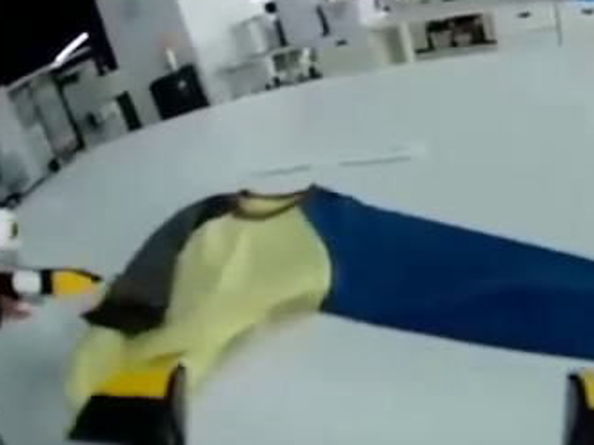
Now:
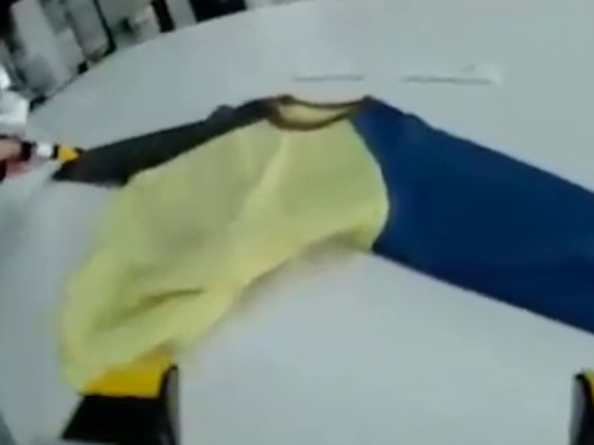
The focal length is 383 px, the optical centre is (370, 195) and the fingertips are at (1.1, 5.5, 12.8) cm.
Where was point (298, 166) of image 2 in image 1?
[258, 248]
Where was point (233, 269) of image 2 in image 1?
[211, 333]
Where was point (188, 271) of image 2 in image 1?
[175, 338]
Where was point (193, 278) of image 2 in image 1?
[179, 344]
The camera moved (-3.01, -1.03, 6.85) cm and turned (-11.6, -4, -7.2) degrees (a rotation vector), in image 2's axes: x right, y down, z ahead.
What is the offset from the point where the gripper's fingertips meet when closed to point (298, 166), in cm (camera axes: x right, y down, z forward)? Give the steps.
Same point in image 1: (258, 248)
Lens distortion: too large to triangulate
Estimated depth ~ 36.2 cm
Right of the camera = (x - centre x) * depth / focal length = (298 - 370) * 36.2 / 383 = -6.8 cm
Down from the camera = (y - centre y) * depth / focal length = (166 - 195) * 36.2 / 383 = -2.7 cm
From the fingertips = (right, down, depth) - fingertips = (-6.8, -2.7, 36.2) - (1.1, 5.5, 12.8) = (-7.9, -8.2, 23.4) cm
Would the fingertips close on that exact spot? no
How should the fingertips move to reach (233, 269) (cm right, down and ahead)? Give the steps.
Same point in image 1: (211, 333)
Lens distortion: too large to triangulate
Estimated depth ~ 24.4 cm
Right of the camera ~ -9.3 cm
Down from the camera ~ 5.0 cm
From the fingertips = (right, down, depth) - fingertips = (-9.3, 5.0, 24.4) - (1.1, 5.5, 12.8) = (-10.4, -0.5, 11.6) cm
Would the fingertips close on that exact spot? no
